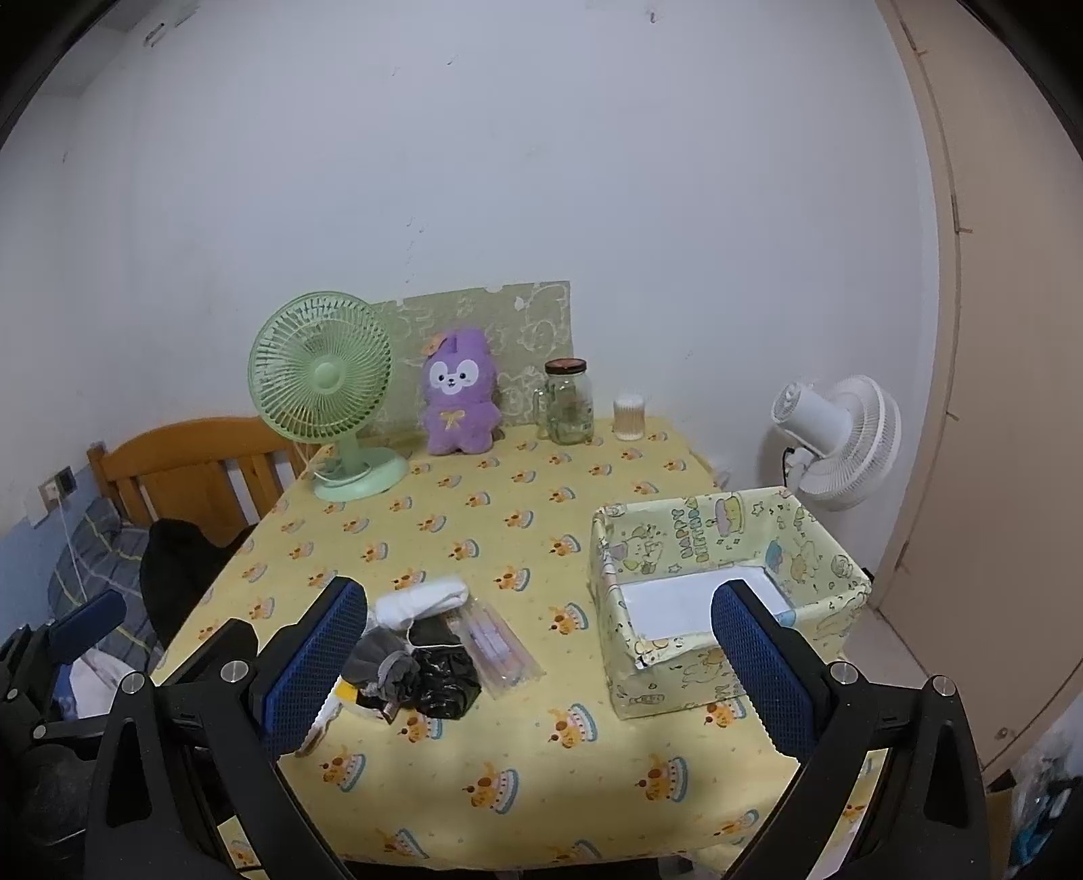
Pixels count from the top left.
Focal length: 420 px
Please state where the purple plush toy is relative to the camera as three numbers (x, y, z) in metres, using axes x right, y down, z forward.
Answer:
(-0.136, -0.163, 0.714)
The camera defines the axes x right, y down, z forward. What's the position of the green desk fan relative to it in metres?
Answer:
(-0.287, -0.144, 0.490)
